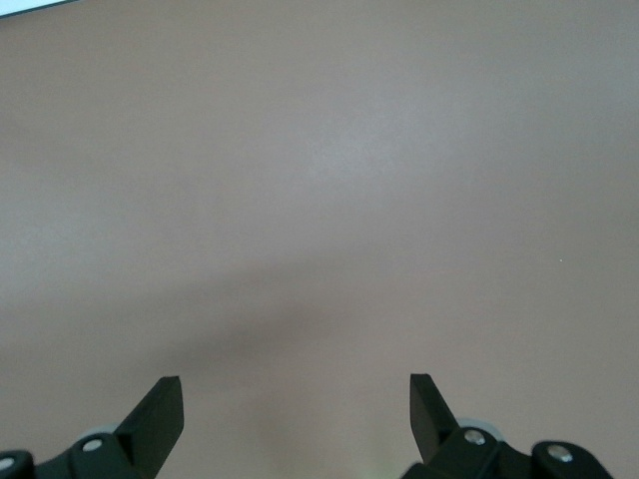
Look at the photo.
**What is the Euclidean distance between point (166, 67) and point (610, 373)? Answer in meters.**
0.908

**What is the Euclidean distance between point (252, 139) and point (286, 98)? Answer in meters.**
0.085

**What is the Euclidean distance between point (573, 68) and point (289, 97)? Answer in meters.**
0.460

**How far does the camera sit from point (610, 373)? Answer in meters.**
0.665

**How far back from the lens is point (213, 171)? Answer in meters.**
0.631

